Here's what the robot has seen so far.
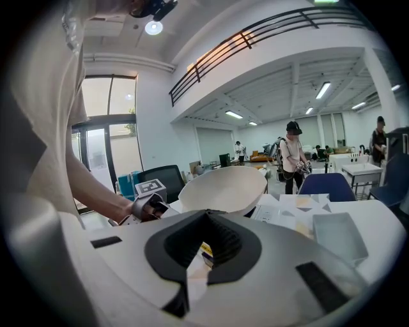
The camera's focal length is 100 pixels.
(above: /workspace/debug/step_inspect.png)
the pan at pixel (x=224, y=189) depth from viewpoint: 42 centimetres.
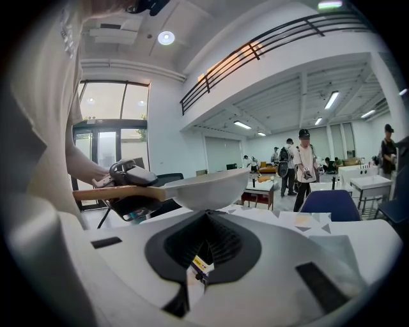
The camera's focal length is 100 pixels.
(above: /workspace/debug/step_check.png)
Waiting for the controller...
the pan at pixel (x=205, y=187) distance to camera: 21 centimetres.
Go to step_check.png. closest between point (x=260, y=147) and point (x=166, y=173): Point (x=166, y=173).
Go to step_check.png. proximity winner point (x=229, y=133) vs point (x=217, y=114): Point (x=217, y=114).
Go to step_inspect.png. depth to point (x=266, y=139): 520 centimetres.
